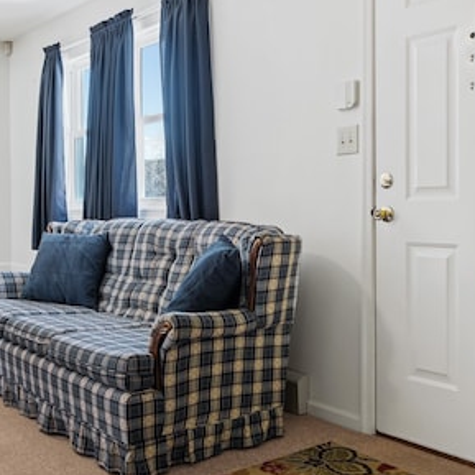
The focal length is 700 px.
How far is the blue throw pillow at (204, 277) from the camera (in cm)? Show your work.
Edges: (225, 236), (176, 312)
True span ≈ 35.2 cm
Span in pixels = √((225 − 176)² + (312 − 236)²) = 90 px
Depth = focal length × true span ÷ span in pixels = 700 × 35.2 ÷ 90 = 273.8 cm
